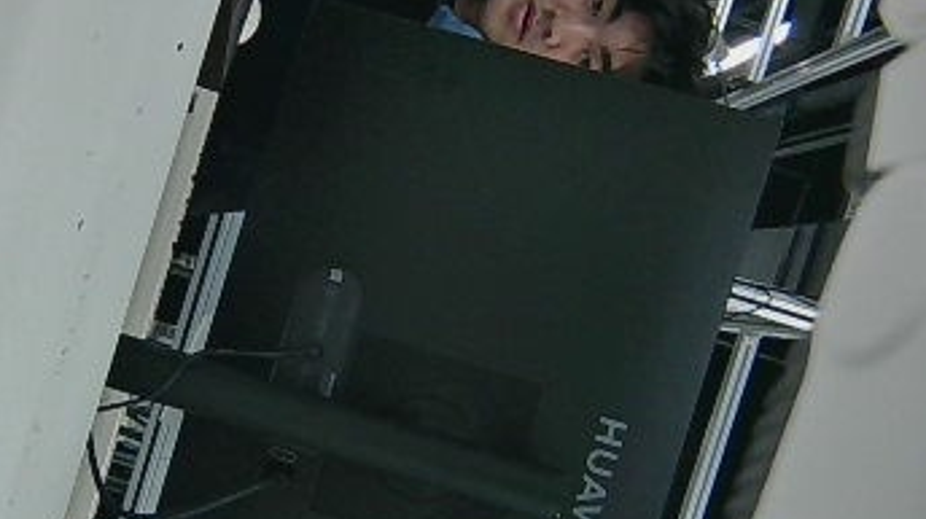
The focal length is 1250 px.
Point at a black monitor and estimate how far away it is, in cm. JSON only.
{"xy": [534, 219], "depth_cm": 81.2}
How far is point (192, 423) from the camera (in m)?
0.833
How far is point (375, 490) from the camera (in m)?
0.817
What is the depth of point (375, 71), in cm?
82.4
